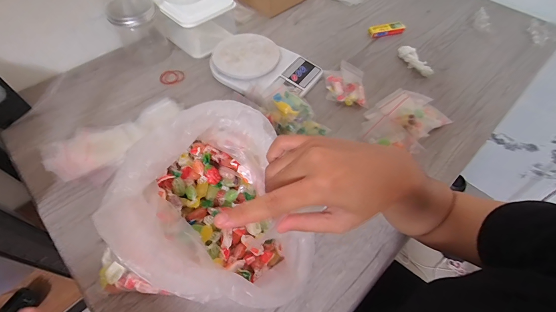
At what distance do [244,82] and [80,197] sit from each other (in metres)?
0.328

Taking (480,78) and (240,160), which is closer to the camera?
(240,160)

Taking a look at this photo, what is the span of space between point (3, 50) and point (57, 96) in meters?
0.105

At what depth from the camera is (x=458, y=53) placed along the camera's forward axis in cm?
61.4

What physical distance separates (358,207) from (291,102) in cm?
29.9

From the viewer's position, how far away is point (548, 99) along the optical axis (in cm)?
79.2

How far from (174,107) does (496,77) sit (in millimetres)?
645

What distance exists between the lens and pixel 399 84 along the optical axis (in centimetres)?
56.4

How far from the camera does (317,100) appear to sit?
0.524 metres

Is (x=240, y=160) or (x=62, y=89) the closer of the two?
(x=240, y=160)

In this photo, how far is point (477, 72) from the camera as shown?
58.4 cm

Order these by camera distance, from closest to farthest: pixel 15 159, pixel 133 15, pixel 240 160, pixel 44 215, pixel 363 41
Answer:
pixel 240 160 < pixel 44 215 < pixel 15 159 < pixel 133 15 < pixel 363 41

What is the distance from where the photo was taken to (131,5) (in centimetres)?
54.1

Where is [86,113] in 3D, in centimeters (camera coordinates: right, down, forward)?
(-35.5, -7.8, 51.7)

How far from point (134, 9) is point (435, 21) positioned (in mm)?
703

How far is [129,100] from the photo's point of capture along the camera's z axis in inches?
21.24

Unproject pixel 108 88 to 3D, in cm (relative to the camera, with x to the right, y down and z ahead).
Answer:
(-33.6, -13.4, 55.3)

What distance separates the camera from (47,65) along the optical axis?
555mm

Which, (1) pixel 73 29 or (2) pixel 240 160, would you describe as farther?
(1) pixel 73 29

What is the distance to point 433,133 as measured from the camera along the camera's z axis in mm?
481

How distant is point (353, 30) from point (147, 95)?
484 millimetres

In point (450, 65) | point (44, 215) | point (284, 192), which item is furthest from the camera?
point (450, 65)

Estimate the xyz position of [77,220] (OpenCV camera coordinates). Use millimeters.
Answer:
(-285, 92, 398)
